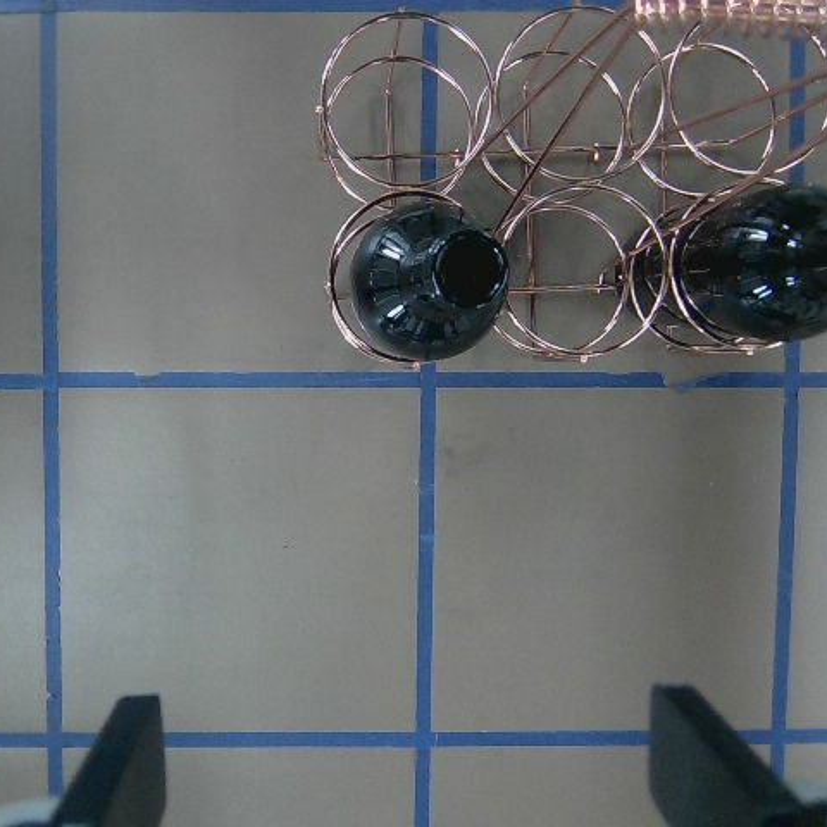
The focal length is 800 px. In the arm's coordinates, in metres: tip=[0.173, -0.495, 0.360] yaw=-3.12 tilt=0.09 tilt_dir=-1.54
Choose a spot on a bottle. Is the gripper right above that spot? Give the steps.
Bottle: at (428, 271)
Going straight down, the gripper lands at: (363, 503)
Gap right in the image ~ 0.018 m
Gap up in the image ~ 0.107 m
Image right, in the arm's axes = (cos(yaw), sin(yaw)) = (cos(-3.12), sin(-3.12)) = (-1.000, -0.022)
Image up, in the arm's axes = (-sin(yaw), cos(yaw)) = (0.022, -1.000)
Move = gap right * image right + gap up * image up = 0.018 * (-1.000, -0.022) + 0.107 * (0.022, -1.000) = (-0.016, -0.107) m
New position = tip + move = (0.173, -0.495) + (-0.016, -0.107) = (0.157, -0.602) m
Length of the move = sqrt((-0.016)**2 + (-0.107)**2) = 0.108 m
Lined up (within 0.02 m)? 0.108 >= 0.02, so no
